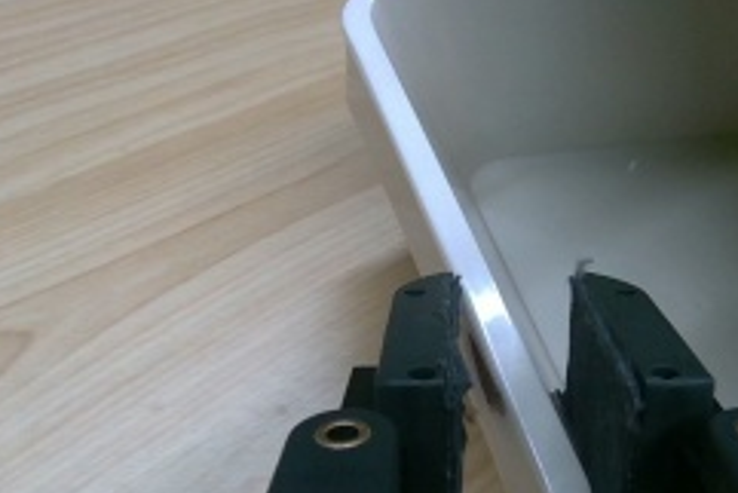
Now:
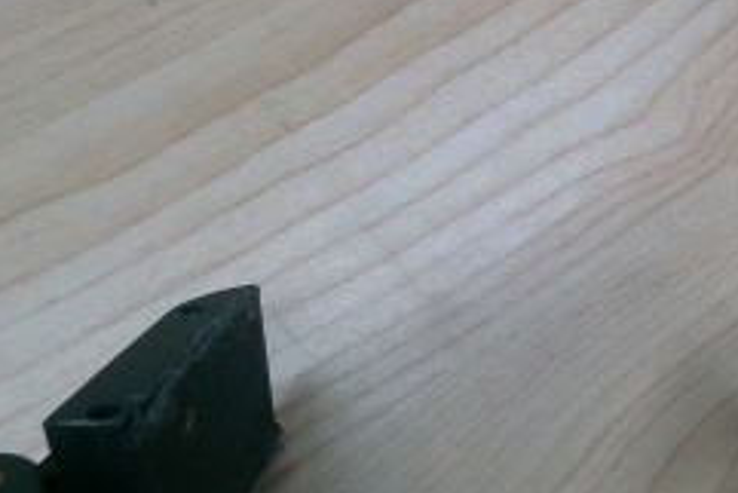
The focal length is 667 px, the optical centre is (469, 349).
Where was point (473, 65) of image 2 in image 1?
out of view
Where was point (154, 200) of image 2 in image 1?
out of view
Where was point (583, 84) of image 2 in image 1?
out of view
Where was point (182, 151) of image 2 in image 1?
out of view
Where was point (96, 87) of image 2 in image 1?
out of view
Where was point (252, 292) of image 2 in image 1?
on the gripper
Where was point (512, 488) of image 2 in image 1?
out of view
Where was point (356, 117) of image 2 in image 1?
out of view
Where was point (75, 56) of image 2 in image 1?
out of view
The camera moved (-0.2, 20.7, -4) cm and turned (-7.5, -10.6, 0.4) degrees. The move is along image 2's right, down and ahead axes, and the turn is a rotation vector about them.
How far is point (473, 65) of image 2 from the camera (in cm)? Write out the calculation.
Match in image 1: out of view, so can't triangulate
Depth ≈ 13.5 cm
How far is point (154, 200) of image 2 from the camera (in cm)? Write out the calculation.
Match in image 1: out of view, so can't triangulate
Depth ≈ 12.2 cm
